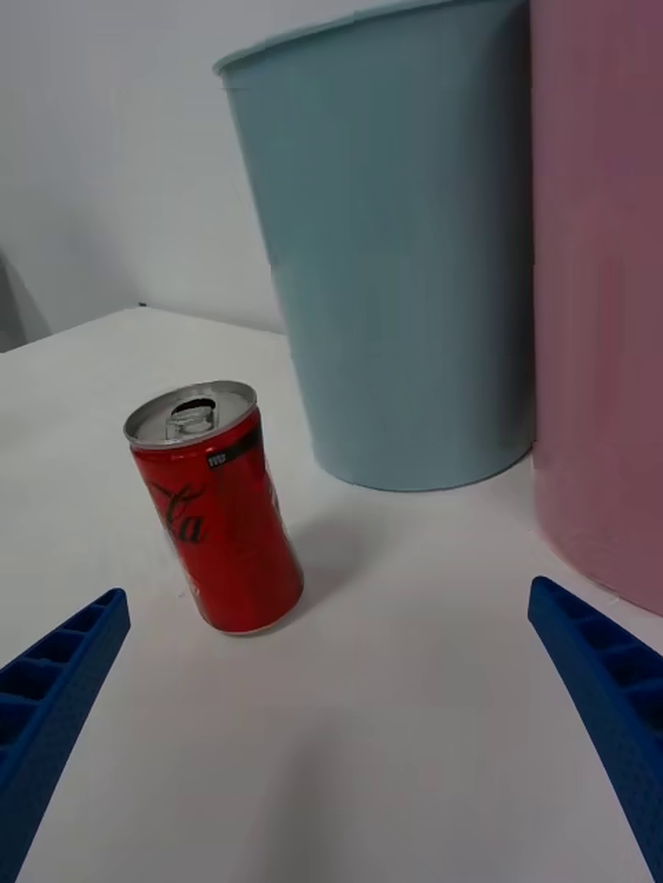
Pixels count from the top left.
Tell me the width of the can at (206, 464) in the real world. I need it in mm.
46 mm

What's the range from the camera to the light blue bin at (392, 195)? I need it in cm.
22.6 cm

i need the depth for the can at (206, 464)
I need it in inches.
7.7 in

